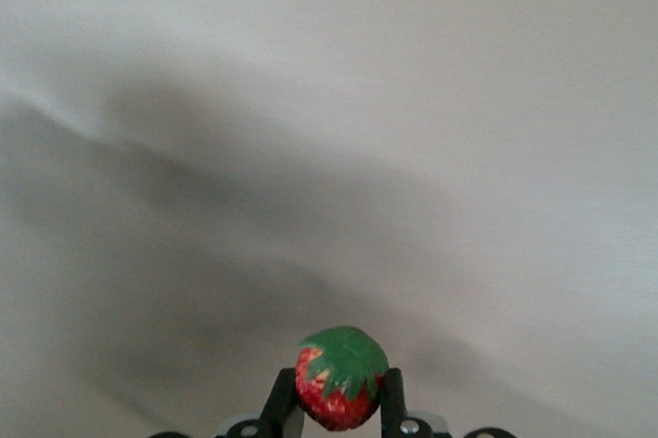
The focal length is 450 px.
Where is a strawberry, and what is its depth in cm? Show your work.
Pixel: (342, 366)
Edge pixels: (342, 327), (342, 430)
Size in the image = 430 − 327 = 103 px
Actual size ≈ 3.4 cm
Distance from the camera = focal length × actual size ÷ size in the image = 450 × 3.4 ÷ 103 = 14.9 cm
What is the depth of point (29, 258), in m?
0.28
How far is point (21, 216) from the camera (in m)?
0.28
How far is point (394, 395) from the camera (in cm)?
13.9
